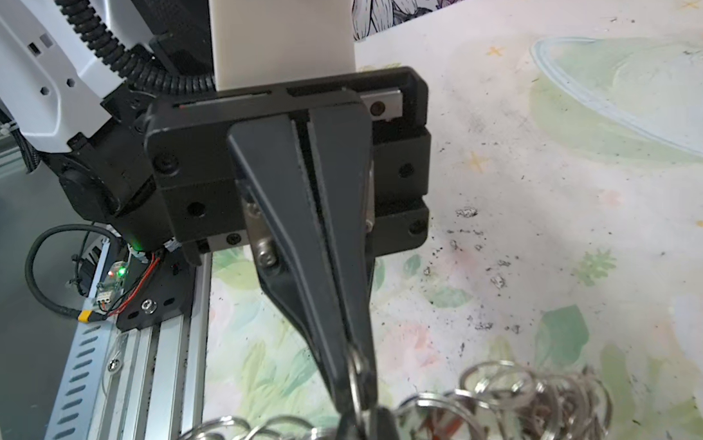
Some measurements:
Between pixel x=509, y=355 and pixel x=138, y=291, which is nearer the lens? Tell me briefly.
Pixel x=509, y=355 is nearer the lens.

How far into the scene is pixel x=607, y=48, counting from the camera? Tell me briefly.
That's 0.461 m.

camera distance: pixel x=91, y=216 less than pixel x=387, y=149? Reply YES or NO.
NO.

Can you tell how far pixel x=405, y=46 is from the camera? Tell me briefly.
Roughly 0.584 m.

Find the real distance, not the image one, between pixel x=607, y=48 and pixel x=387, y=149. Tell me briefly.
Approximately 0.431 m.

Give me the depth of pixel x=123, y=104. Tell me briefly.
About 0.252 m.

